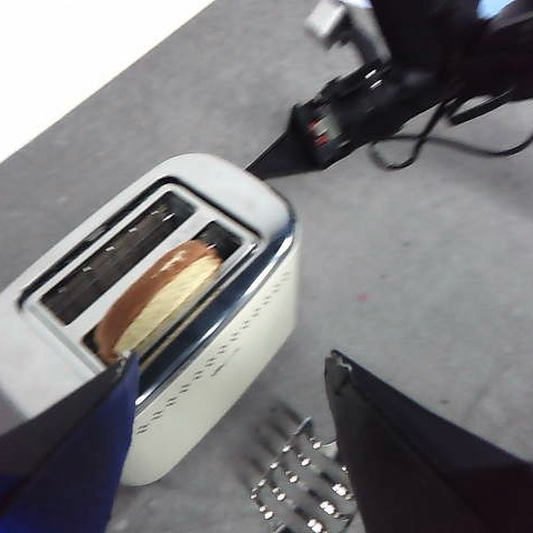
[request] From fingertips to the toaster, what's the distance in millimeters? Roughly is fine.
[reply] 277
